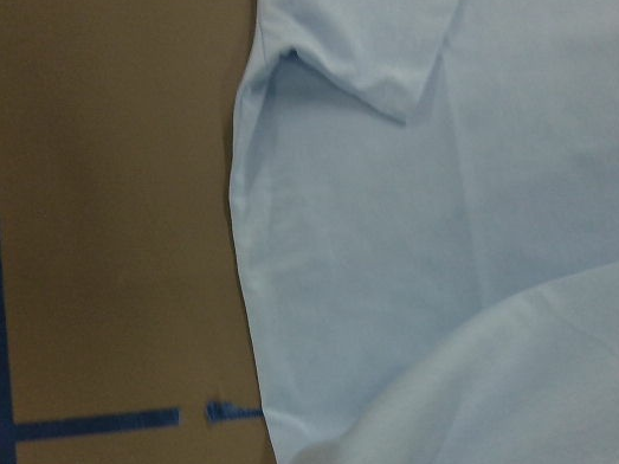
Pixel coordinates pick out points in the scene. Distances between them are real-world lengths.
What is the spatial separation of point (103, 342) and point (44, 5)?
0.609 ft

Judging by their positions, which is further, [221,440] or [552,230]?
[552,230]

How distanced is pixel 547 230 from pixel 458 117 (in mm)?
88

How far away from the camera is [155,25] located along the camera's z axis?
1.019 ft

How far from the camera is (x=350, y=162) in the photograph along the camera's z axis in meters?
0.322

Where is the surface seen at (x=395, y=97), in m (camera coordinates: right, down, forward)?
(0.051, -0.079, 0.325)

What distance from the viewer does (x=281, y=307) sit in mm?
317

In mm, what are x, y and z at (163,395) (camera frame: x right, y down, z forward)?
(-82, 92, 308)

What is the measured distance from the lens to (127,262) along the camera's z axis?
308 mm

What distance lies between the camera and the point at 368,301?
32.2cm

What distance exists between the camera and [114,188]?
30.8cm

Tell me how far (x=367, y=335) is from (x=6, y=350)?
19.9cm

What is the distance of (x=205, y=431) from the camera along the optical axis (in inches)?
12.17

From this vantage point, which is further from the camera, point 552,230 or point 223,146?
point 552,230

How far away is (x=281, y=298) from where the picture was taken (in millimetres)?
317

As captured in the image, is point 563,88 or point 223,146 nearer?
point 223,146

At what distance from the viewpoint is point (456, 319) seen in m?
0.323

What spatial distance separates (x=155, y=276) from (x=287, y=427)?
11.4 centimetres

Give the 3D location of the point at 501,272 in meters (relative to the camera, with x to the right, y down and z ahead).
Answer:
(0.116, 0.025, 0.331)

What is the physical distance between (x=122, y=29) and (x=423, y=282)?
22.2cm

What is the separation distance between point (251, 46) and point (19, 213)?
15.7 cm
